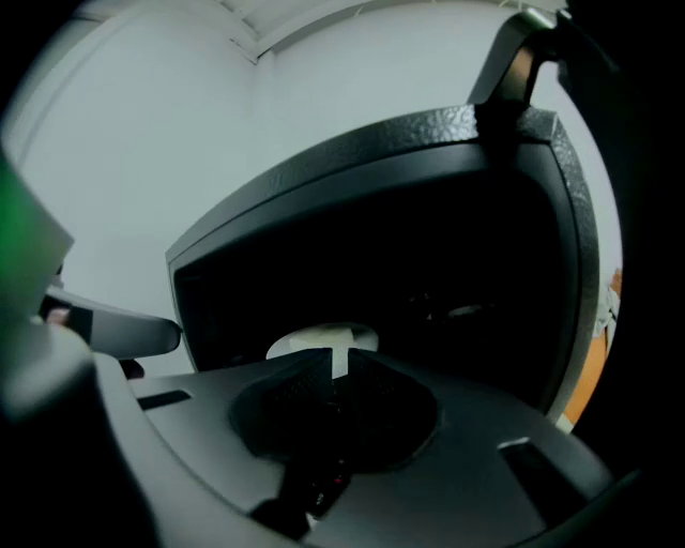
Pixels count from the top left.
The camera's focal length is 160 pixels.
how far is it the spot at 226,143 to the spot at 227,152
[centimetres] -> 4.9
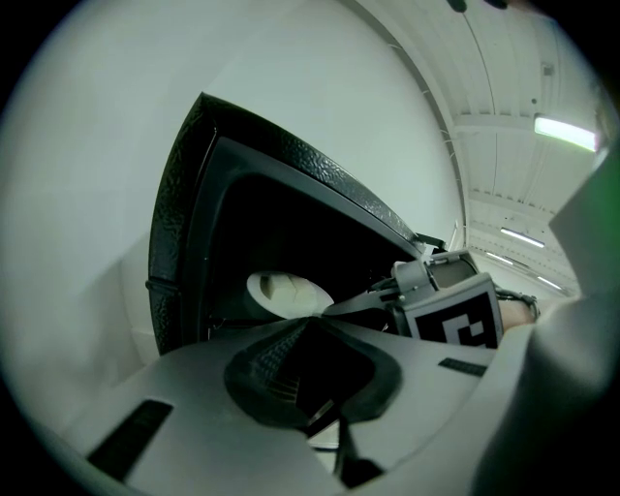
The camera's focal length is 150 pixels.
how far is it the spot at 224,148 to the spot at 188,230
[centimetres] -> 5.3
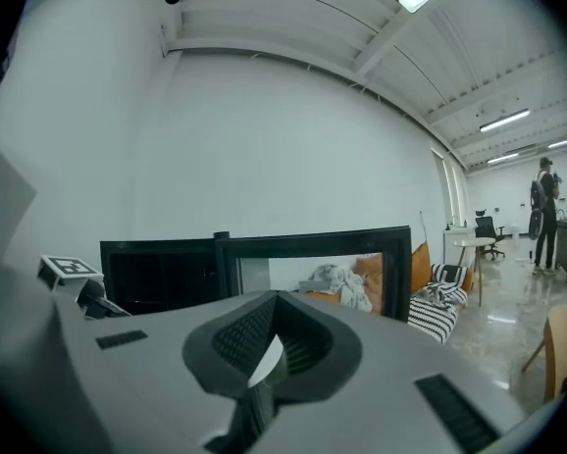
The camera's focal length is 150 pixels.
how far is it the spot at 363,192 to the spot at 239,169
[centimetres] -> 98.3
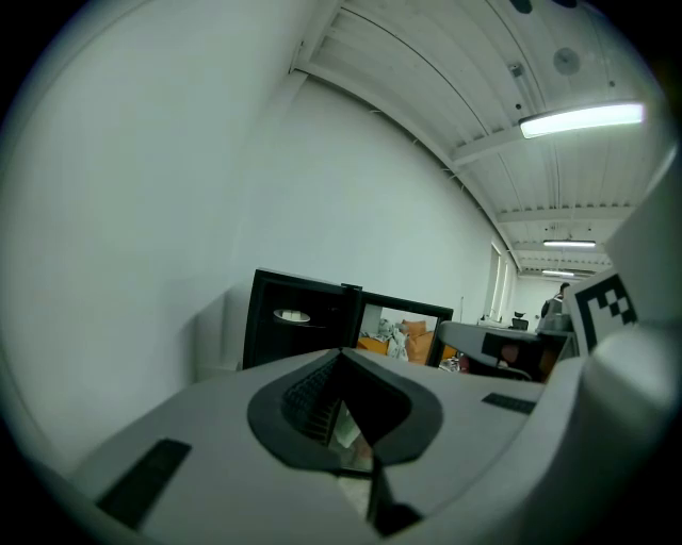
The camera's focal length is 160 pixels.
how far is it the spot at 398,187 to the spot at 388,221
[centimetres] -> 36.6
